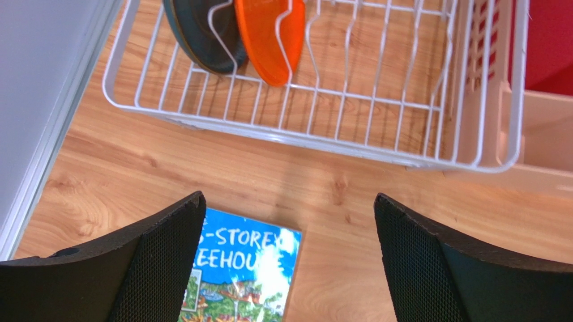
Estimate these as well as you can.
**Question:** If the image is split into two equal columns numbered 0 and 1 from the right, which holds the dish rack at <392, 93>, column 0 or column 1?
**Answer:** column 0

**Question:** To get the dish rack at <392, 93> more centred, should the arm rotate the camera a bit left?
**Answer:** no

